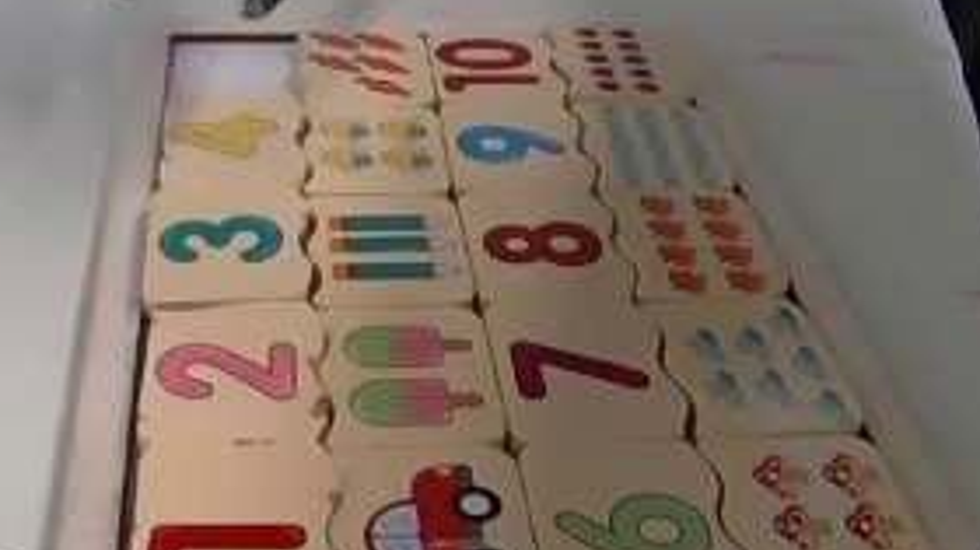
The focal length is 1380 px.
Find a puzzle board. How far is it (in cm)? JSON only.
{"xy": [484, 404], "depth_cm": 21.3}
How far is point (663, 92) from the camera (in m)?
0.30
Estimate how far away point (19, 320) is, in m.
0.23
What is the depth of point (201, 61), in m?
0.31
